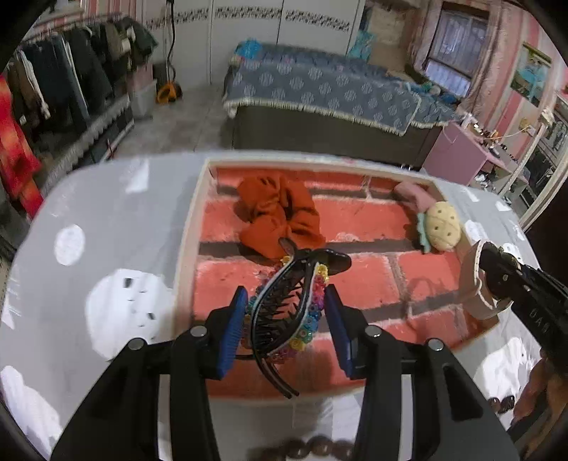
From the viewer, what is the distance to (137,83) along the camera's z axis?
1544 millimetres

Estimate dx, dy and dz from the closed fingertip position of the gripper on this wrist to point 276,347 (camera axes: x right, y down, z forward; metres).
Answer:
(-0.003, 0.017, -0.042)

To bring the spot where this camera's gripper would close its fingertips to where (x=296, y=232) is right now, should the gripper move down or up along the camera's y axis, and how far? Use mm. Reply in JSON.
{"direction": "up", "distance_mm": 35}

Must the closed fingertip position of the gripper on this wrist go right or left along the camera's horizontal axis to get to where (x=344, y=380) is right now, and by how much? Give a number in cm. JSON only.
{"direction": "right", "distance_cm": 4.8}

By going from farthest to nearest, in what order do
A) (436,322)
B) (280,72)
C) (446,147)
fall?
(446,147)
(280,72)
(436,322)

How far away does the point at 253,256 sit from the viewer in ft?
0.67

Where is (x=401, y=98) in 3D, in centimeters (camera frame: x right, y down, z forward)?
(80.7, -93.3, 114.1)

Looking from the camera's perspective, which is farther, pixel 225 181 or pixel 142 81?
pixel 142 81

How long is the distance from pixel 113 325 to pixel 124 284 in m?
0.04

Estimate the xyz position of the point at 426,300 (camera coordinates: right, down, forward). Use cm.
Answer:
(15.5, 7.4, 19.3)

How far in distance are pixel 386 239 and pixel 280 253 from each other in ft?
0.44

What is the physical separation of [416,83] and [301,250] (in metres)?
3.42

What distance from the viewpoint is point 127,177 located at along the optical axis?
0.796ft

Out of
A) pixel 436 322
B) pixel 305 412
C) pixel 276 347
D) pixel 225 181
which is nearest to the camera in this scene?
pixel 276 347

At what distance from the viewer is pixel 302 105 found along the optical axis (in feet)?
3.89

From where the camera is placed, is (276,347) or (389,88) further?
(389,88)

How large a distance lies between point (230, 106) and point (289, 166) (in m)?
1.10

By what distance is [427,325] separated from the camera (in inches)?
6.90

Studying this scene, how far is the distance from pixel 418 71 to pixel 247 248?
3.49 m

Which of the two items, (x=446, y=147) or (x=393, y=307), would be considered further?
(x=446, y=147)

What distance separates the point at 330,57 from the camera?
215.6cm

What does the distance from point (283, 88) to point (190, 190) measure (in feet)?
3.79

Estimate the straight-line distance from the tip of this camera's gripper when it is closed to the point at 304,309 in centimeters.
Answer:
3.3

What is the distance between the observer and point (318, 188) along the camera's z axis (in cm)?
27.2

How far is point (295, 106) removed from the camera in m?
1.19

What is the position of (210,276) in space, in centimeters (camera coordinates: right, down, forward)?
(-6.6, 3.9, 18.6)

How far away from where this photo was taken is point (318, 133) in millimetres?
1375
